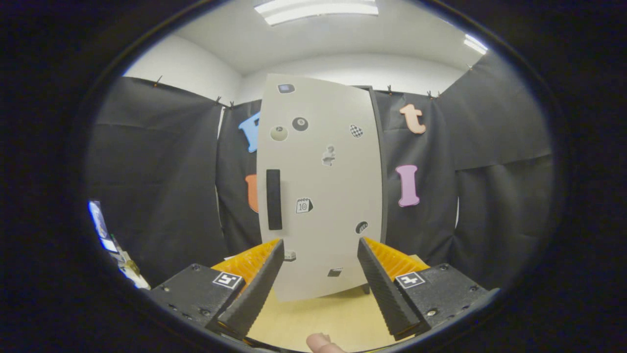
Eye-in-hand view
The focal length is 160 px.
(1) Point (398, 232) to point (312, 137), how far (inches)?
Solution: 39.0 in.
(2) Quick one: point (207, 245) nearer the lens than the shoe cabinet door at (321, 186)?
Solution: No.
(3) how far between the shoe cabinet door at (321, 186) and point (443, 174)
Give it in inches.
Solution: 40.5 in.
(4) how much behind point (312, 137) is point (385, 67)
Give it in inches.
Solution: 33.1 in.
